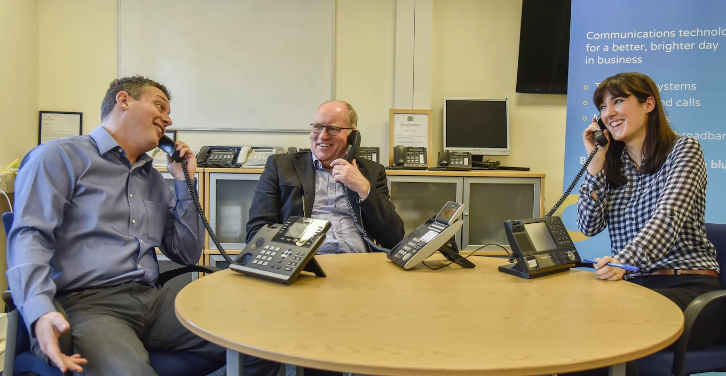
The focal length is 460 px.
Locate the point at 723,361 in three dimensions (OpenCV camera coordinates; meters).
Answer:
(1.12, 0.54, 1.43)

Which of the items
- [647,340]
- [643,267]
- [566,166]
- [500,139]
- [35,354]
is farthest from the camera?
[500,139]

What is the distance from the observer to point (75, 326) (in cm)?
124

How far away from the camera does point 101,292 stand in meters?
1.38

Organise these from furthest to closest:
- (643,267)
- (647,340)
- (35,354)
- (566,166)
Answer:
(566,166) > (643,267) > (35,354) > (647,340)

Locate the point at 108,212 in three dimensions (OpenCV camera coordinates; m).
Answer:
(-0.81, 0.08, 1.47)

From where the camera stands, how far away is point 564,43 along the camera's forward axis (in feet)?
11.7

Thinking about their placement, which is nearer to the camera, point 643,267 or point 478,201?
point 643,267

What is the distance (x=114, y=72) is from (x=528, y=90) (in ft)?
10.6

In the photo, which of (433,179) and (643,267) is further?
(433,179)

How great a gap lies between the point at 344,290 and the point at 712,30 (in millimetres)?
2822

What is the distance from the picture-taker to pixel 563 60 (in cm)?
359

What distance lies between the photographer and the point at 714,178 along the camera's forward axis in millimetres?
2705

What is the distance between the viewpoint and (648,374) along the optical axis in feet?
4.55

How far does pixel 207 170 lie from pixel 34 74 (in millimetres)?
1582

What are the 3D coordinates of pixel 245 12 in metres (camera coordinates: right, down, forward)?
(-0.91, -1.36, 3.56)

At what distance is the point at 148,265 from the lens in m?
1.55

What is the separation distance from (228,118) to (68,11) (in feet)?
4.72

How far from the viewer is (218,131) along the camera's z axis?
11.8 ft

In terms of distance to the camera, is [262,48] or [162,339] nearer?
[162,339]

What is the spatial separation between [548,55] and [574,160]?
1100mm

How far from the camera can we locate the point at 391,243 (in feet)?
6.95

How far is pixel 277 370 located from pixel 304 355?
698 mm
